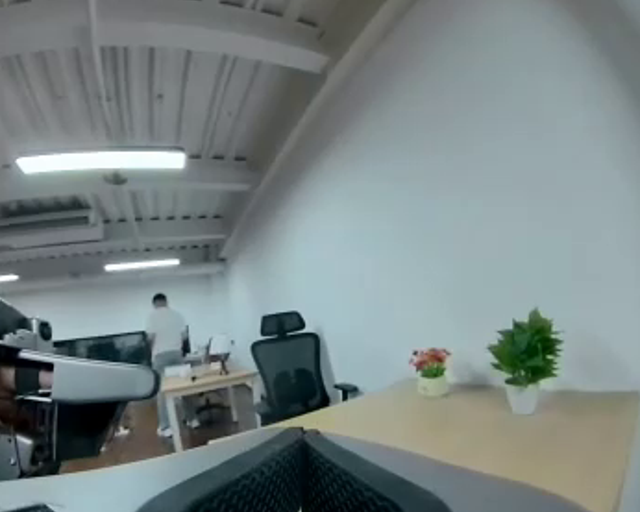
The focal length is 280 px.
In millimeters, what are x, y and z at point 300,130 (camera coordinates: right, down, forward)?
(-199, -1383, 2980)

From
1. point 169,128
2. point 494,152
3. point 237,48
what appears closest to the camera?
point 494,152

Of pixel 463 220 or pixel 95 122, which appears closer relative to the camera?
pixel 463 220

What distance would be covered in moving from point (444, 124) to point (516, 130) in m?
0.474

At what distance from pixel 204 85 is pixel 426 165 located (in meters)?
2.474

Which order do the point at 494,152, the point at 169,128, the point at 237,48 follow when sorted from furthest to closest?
the point at 169,128 > the point at 237,48 > the point at 494,152

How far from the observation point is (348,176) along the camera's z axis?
2.503 meters

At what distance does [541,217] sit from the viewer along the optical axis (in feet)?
4.022

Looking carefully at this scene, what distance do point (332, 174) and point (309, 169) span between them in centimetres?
43.3

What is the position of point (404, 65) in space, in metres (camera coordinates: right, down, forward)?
(0.623, -1.402, 1.863)

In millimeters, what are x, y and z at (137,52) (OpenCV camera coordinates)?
(-1652, -1978, 2071)

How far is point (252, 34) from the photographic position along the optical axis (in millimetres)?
1953

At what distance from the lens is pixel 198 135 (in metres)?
3.462

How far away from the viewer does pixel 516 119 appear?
4.212 feet

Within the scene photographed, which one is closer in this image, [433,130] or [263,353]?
[433,130]

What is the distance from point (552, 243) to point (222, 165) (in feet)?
13.338

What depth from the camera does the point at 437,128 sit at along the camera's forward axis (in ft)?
5.624

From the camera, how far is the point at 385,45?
77.67 inches

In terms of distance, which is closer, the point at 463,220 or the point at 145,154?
the point at 463,220

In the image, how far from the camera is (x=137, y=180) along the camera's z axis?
3480mm

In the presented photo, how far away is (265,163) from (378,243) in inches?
87.88

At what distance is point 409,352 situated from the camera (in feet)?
6.400

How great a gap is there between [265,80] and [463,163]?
232.9 cm
